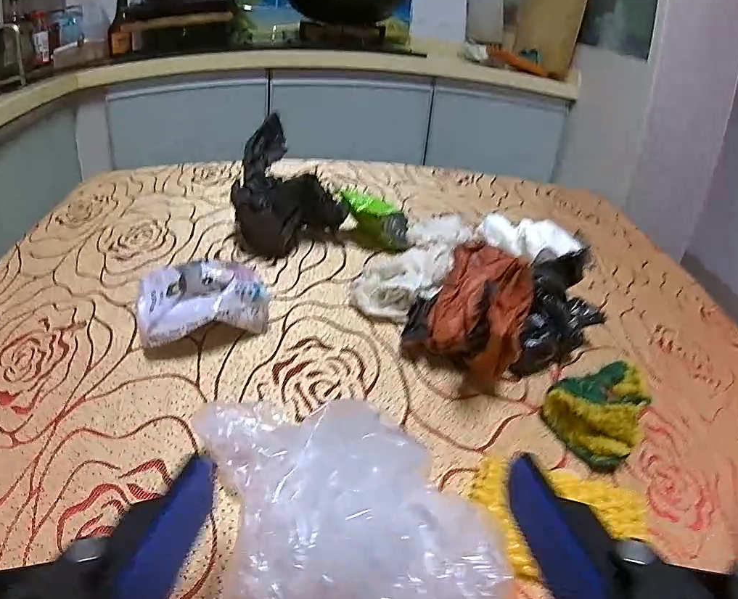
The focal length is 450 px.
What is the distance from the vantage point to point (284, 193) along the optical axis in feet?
0.94

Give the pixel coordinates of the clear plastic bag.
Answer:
(350, 553)

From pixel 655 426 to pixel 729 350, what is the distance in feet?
0.50

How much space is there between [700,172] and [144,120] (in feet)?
4.27

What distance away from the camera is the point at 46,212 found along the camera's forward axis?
678mm

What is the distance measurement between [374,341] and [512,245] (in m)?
0.14

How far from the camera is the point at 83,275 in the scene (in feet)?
0.91

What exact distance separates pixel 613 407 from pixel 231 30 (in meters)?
1.21

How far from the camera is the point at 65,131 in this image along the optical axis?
0.74 m

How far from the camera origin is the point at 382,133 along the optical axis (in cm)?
97.2

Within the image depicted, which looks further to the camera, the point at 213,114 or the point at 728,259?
the point at 728,259

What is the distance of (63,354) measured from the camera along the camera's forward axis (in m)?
0.21

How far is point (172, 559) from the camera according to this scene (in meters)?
0.08

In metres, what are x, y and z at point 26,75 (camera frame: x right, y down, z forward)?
(-0.811, -0.575, 0.741)

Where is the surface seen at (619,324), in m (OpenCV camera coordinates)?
(0.179, 0.014, 0.285)

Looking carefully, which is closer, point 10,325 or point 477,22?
point 10,325

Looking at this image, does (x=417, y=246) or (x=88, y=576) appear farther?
(x=417, y=246)

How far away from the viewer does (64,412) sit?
179mm
